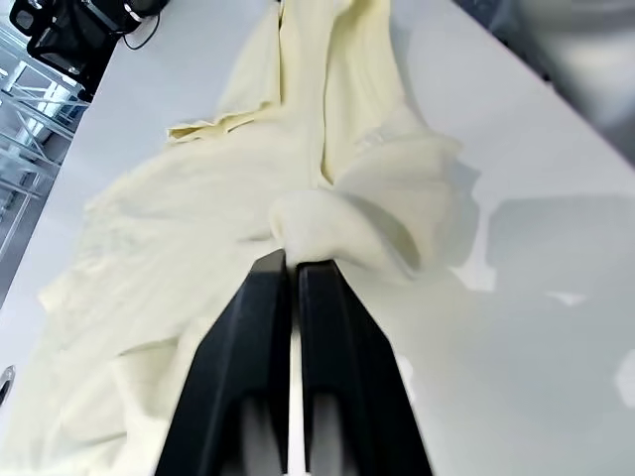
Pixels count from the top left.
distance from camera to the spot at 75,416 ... 253 mm
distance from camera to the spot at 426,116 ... 189 mm
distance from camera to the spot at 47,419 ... 284 mm
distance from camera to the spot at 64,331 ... 339 mm
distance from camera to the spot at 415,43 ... 226 mm
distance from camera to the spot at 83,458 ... 224 mm
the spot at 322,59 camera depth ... 221 mm
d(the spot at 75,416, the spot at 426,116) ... 359 mm
